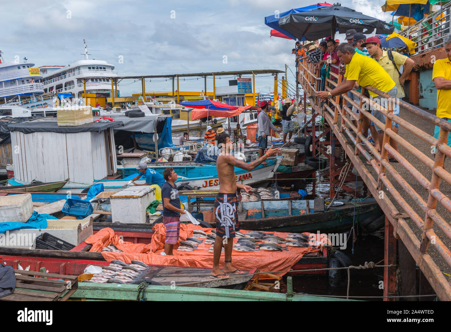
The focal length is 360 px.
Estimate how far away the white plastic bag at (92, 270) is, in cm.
640.2
